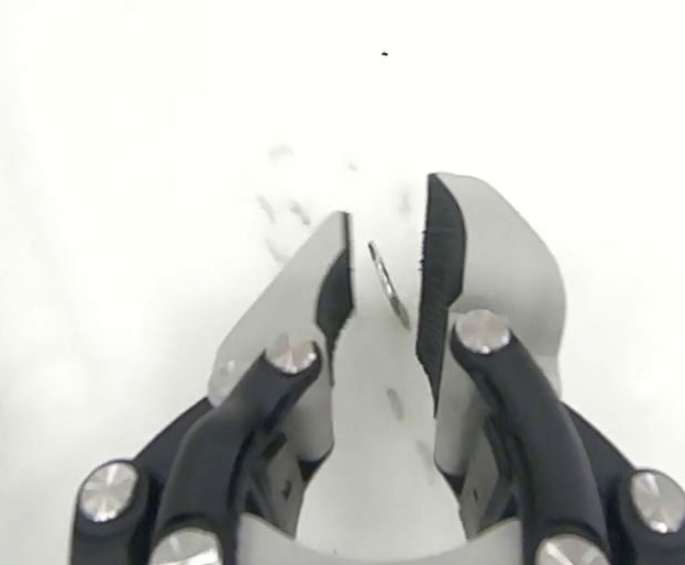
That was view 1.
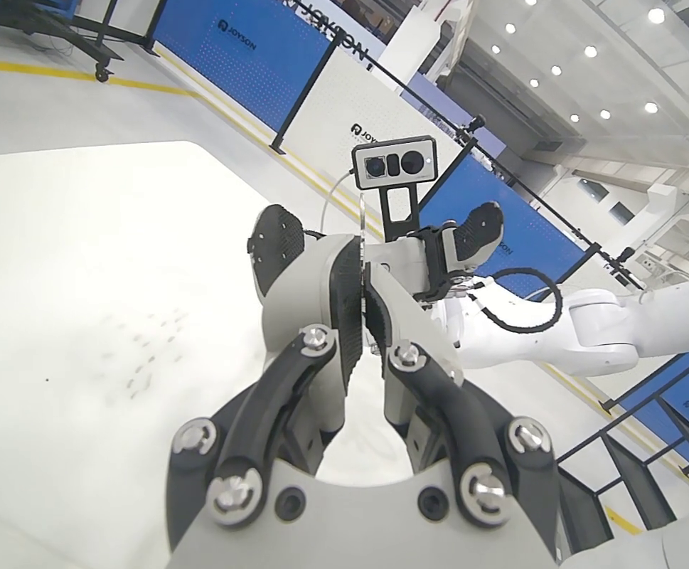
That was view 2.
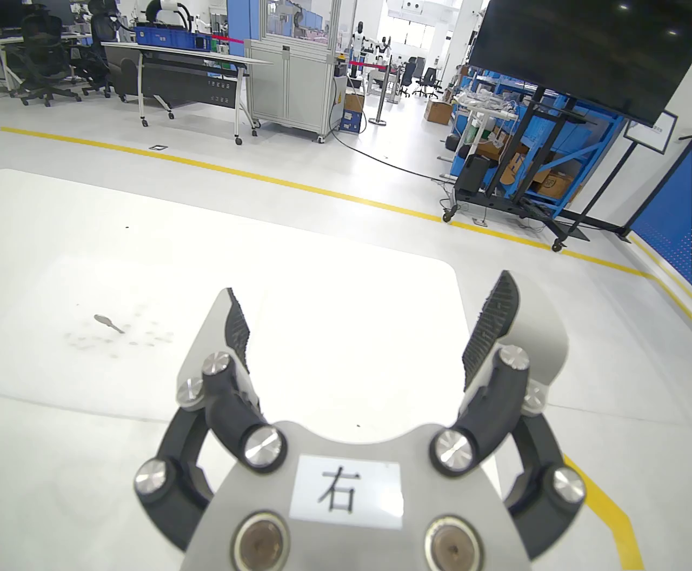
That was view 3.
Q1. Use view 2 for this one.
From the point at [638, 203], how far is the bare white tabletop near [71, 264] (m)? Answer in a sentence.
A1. The distance from the point at [638, 203] to the bare white tabletop near [71, 264] is 6.897 meters.

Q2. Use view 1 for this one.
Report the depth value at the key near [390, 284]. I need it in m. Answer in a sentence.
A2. The distance between the lens and the key near [390, 284] is 0.149 meters.

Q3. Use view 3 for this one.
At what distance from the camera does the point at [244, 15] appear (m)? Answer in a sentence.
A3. From where the picture was taken, the point at [244, 15] is about 5.183 meters away.

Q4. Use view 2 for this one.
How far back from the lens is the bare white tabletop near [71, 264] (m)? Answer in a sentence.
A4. Along the camera's viewing axis, the bare white tabletop near [71, 264] is 0.326 meters out.

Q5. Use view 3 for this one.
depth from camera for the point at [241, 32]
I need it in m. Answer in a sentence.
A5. Measured from the camera, the point at [241, 32] is 5.297 meters away.

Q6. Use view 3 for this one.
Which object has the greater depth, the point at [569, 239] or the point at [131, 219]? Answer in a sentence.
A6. Comparing how far the point at [569, 239] and the point at [131, 219] are from the camera, the farther is the point at [569, 239].

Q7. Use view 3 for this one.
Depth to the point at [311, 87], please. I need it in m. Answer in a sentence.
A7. Looking through the camera, the point at [311, 87] is about 2.767 meters away.

